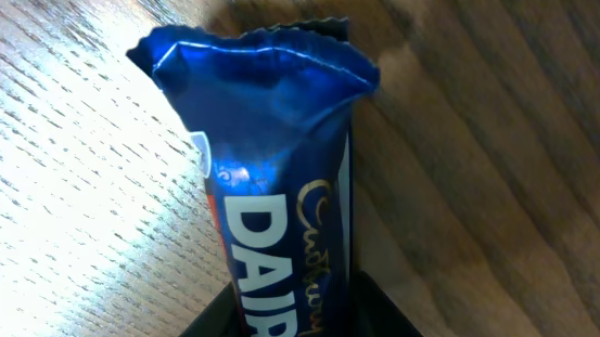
<question>What distance separates point [500, 86] from the camera?</question>
<answer>The distance from the camera to point [500, 86] is 7.8 centimeters.</answer>
<question>Using depth, how far is point [43, 306] from point [552, 208]?</question>
<answer>distance from point [43, 306] to point [552, 208] is roughly 14.1 centimeters</answer>
<question>Check: point [552, 208] nearer than 5.7 centimeters to camera? Answer yes or no.</question>
<answer>no</answer>
<question>the depth at point [239, 101]?</question>
<answer>In this image, the depth of point [239, 101] is roughly 5.3 centimeters.</answer>
<question>Say the depth of point [103, 38].</question>
<answer>Looking through the camera, point [103, 38] is about 7.0 centimeters away.</answer>
<question>So how far is point [500, 86] from point [505, 267]?</question>
<answer>Measured point to point, point [500, 86] and point [505, 267] are 5.3 centimeters apart.</answer>
<question>Give me the direct distance from point [239, 101] to point [571, 86].</question>
<answer>Point [239, 101] and point [571, 86] sit about 7.6 centimeters from each other.</answer>
